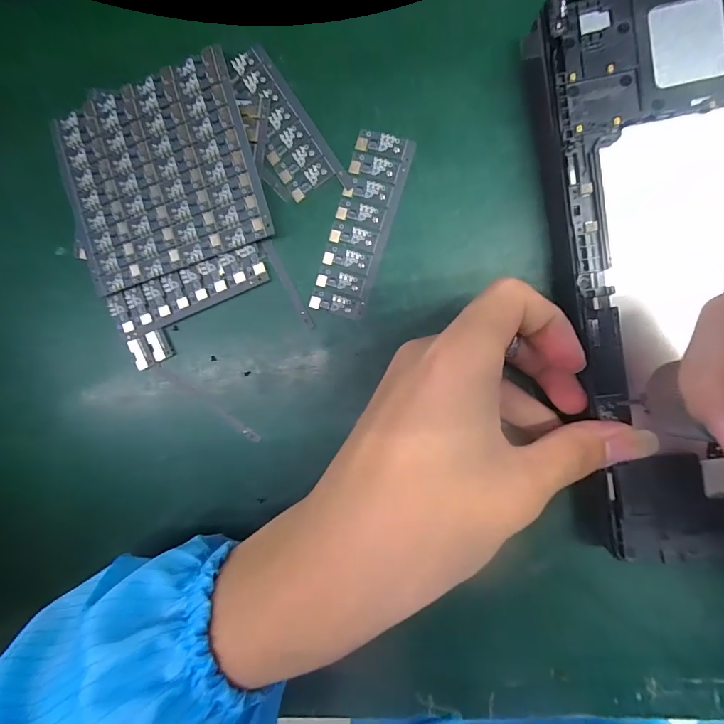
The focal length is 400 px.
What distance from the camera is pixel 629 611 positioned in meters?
0.198

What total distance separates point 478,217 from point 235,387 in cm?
15.9

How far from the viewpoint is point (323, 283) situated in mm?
215

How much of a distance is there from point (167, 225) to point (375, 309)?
4.93 inches

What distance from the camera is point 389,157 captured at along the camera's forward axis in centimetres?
20.6

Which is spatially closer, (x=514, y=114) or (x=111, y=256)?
(x=514, y=114)

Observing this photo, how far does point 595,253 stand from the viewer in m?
0.169

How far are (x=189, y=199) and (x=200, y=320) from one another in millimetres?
66

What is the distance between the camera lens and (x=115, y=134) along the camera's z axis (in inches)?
8.78

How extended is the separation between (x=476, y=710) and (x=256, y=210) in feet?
0.954

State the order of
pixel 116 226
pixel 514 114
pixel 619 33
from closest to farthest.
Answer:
pixel 619 33
pixel 514 114
pixel 116 226

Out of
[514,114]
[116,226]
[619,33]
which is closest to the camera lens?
[619,33]

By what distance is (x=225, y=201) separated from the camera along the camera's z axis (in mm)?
214

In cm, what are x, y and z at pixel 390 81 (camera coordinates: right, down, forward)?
(1.5, -14.9, 21.0)

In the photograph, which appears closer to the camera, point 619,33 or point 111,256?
point 619,33

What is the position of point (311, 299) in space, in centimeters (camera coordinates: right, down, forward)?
(-2.7, -3.4, 21.5)

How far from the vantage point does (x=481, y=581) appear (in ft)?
0.701

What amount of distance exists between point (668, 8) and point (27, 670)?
381 mm

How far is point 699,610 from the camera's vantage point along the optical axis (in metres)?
0.192

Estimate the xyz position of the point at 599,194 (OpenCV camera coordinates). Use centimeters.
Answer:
(10.1, -7.1, 16.8)

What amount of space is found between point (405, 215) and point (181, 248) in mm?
123

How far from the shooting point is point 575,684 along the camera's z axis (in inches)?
8.01

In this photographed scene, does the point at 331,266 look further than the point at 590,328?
Yes
